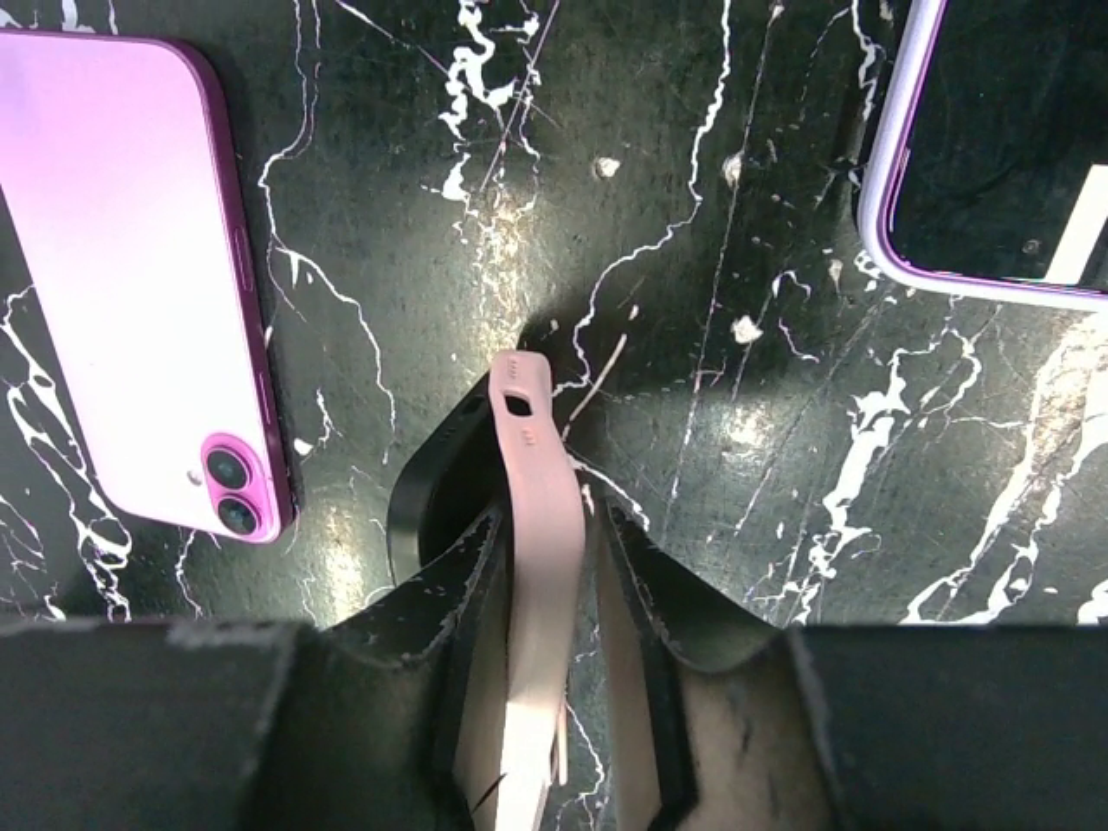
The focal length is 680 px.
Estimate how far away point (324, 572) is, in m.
0.23
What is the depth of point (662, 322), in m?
0.16
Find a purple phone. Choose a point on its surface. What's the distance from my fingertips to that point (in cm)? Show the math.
Where the fingertips would meet: pixel (552, 511), depth: about 14.9 cm
Purple phone: pixel (116, 154), depth: about 17.0 cm
Ahead = object depth - fingertip depth = 17.0 - 14.9 = 2.1 cm
Right of the fingertips: about -11.1 cm
Down from the fingertips: about -8.7 cm
Straight-line distance = sqrt(ahead^2 + right^2 + down^2) = sqrt(2.1^2 + (-11.1)^2 + (-8.7)^2) = 14.3 cm
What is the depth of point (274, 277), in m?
0.18
